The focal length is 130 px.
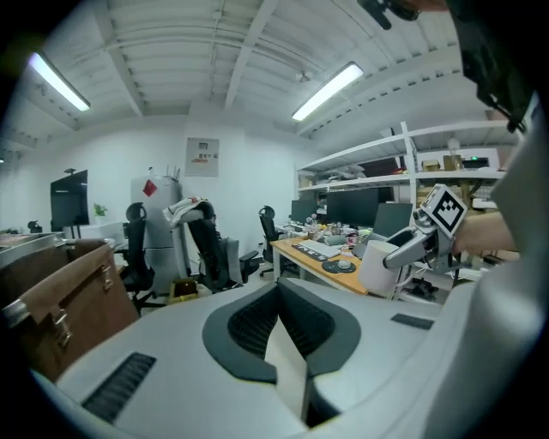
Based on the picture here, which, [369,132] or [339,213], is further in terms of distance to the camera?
[369,132]

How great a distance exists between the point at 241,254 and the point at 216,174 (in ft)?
4.335

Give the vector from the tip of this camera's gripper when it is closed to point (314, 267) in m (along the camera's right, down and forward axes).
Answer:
(0.241, 0.272, 0.680)

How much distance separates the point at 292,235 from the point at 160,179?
5.198ft

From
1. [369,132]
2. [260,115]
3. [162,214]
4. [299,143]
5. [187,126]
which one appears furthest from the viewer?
[299,143]

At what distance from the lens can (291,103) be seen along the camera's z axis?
180.9 cm

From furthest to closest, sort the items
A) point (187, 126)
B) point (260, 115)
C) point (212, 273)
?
point (260, 115), point (187, 126), point (212, 273)

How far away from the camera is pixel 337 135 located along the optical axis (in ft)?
7.168

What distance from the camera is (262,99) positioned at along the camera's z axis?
167.6cm

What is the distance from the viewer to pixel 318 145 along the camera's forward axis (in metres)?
2.639

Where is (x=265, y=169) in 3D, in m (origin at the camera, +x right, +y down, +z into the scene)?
(-0.190, -0.869, 2.271)

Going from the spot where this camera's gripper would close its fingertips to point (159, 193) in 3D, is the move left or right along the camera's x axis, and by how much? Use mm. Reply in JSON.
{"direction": "left", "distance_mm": 1314}

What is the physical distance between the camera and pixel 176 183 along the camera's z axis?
144.8cm

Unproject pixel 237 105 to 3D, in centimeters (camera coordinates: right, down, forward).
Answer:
(-64.9, -186.8, 173.2)

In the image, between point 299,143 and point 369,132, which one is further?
point 299,143

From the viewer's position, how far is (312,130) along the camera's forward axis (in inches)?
105.52

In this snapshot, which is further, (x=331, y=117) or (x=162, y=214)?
(x=331, y=117)

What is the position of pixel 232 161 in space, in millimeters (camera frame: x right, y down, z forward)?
(-665, -858, 1861)

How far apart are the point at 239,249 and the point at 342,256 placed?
1.611m

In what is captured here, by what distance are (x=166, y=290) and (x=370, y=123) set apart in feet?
12.765

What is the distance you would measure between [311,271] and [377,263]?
0.671 metres

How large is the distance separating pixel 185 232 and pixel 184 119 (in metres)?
1.770

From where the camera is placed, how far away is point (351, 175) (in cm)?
266.3

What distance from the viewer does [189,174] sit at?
1.575 metres

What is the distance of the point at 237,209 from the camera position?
1.986 metres

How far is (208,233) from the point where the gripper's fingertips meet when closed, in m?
1.014

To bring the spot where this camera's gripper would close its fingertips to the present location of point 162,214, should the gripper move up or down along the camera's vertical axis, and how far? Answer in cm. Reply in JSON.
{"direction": "up", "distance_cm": 7.8}
